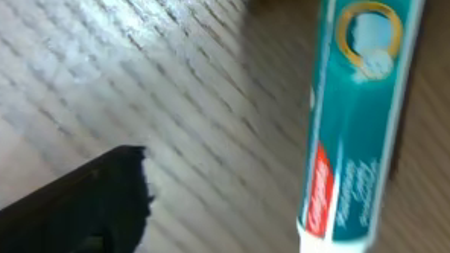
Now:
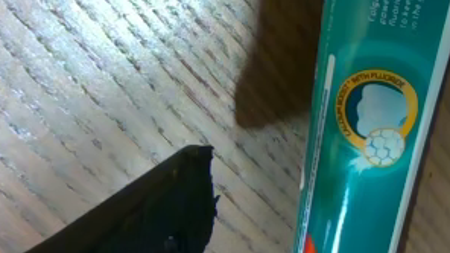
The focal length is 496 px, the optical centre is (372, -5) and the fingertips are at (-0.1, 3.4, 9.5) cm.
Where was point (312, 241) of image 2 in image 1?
[322, 147]
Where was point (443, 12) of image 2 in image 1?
out of view
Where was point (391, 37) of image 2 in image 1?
out of view
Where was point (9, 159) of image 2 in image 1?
[68, 100]
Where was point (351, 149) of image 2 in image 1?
[350, 66]
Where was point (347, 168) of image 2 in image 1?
[348, 82]
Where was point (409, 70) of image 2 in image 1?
[394, 1]
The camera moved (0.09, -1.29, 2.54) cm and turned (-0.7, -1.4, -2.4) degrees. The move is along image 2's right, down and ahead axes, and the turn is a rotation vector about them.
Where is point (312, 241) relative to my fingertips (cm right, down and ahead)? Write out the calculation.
Match in image 1: (322, 147)
Lens distortion: small
With the camera's turn undone = (322, 147) rotated by (0.7, 1.4, 2.4) degrees = (328, 138)
Shift in y = 138 - 241 = -103 px
Pixels from centre = 138 - (-5) = 143 px
Depth = (focal length × move down - pixels from centre × move ahead) / shift = (496 × (-1.29) - 143 × 2.54) / (-103) = (-639.84 - 363.22) / (-103) = -1003.06 / (-103) = 9.7 cm
Right of the camera = (x - centre x) × depth / focal length = (312 - 372) × 9.7 / 496 = -1.2 cm
Down from the camera = (y - centre y) × depth / focal length = (241 - (-5)) × 9.7 / 496 = 4.8 cm
From the fingertips = (right, down, depth) - fingertips = (-1.2, 4.8, 9.7) - (-0.1, 3.4, 9.5) = (-1.1, 1.4, 0.2) cm
Would closing now pinch that exact spot? maybe
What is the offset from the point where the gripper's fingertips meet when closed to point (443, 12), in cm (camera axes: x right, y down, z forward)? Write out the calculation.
Match in image 1: out of view, so can't triangulate
Estimated depth ≈ 8.6 cm
Right of the camera = (x - centre x) × depth / focal length = (443 - 372) × 8.6 / 496 = 1.2 cm
Down from the camera = (y - centre y) × depth / focal length = (12 - (-5)) × 8.6 / 496 = 0.3 cm
From the fingertips = (right, down, depth) - fingertips = (1.2, 0.3, 8.6) - (-0.1, 3.4, 9.5) = (1.3, -3.1, -0.9) cm
Would closing now pinch that exact spot? no
